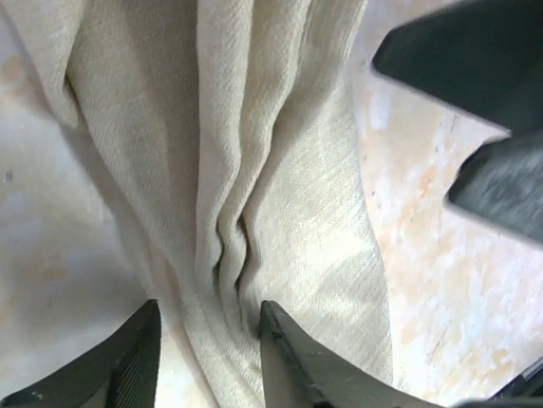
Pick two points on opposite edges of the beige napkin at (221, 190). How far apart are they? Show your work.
True size ≈ 8.8 cm
Edges: (124, 241), (353, 121)
Size in pixels = √((353 − 124)² + (241 − 121)²) = 259 px
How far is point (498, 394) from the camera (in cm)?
38.2
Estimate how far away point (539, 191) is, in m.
0.08
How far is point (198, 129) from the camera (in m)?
0.13
